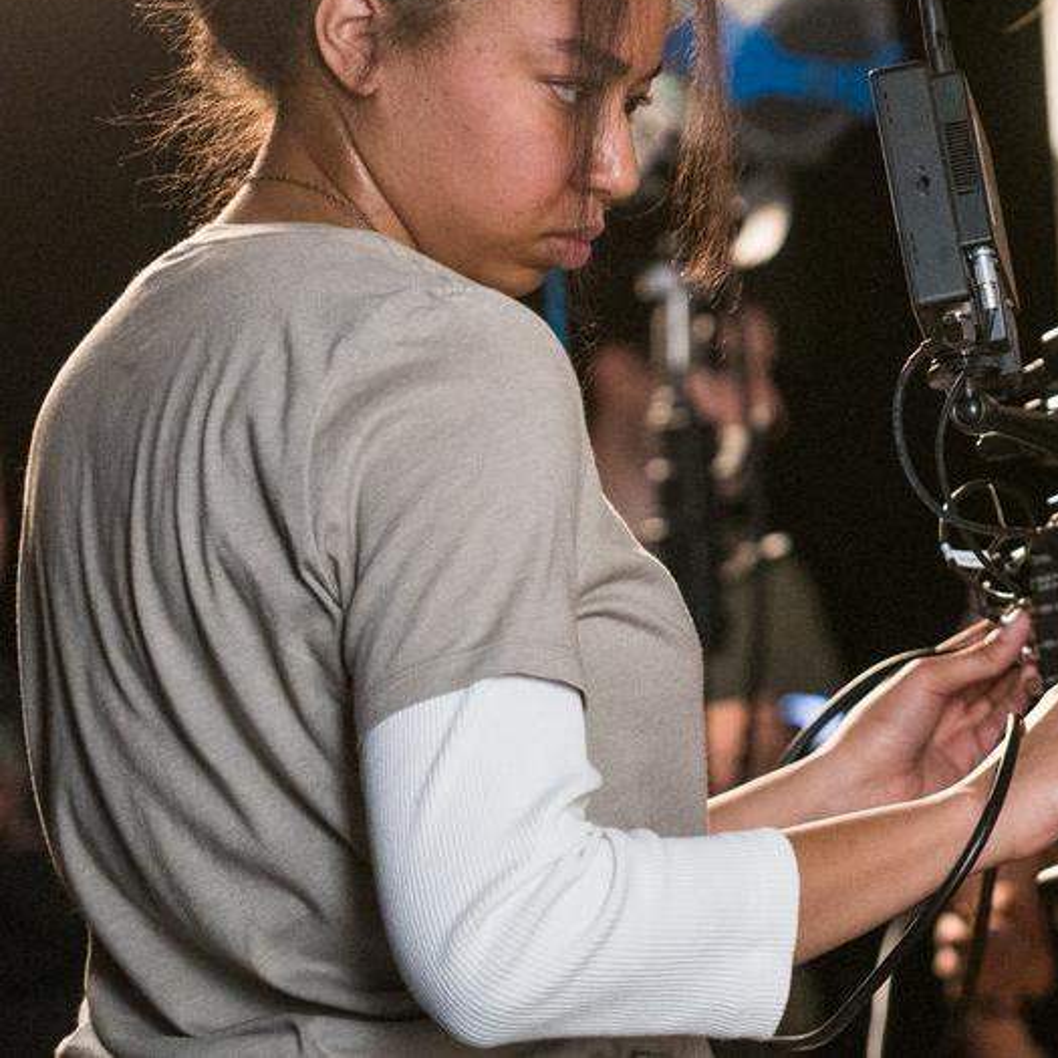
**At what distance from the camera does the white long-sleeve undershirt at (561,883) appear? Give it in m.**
It's 1.742 meters away.

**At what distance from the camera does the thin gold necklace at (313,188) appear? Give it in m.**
It's 1.940 meters away.

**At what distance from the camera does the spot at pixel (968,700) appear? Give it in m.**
It's 2.262 meters away.

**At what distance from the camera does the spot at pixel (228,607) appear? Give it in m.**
It's 1.824 meters away.

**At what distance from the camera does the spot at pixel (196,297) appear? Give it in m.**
It's 1.862 meters away.

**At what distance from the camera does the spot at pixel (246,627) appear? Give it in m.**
It's 1.825 meters away.

